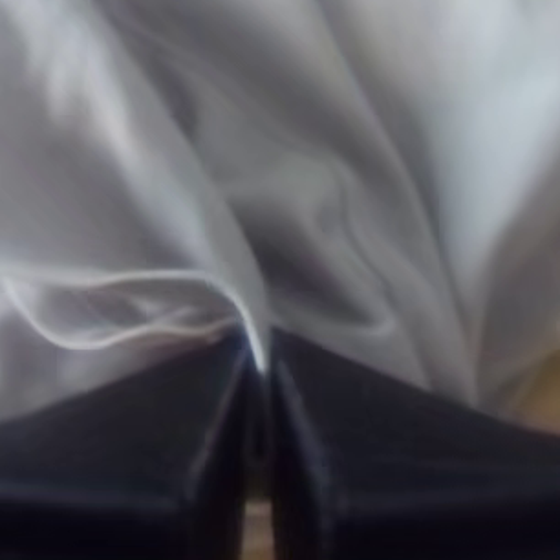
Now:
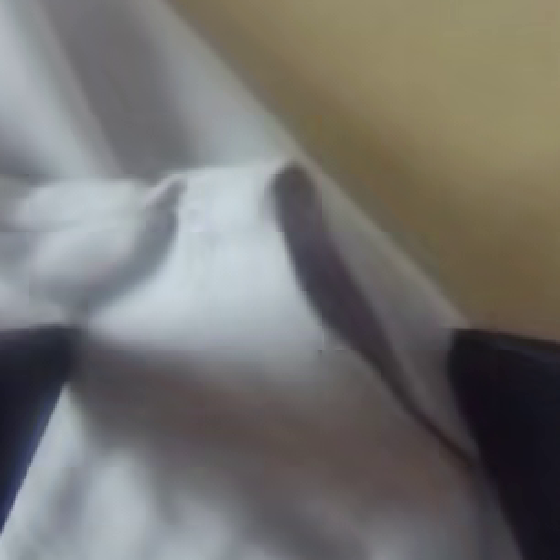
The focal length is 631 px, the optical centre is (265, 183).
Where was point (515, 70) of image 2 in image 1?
out of view
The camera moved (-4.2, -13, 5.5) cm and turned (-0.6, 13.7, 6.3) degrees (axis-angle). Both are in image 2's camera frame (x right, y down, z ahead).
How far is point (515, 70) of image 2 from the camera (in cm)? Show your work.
Same point in image 1: out of view, so can't triangulate
Depth: about 16.1 cm
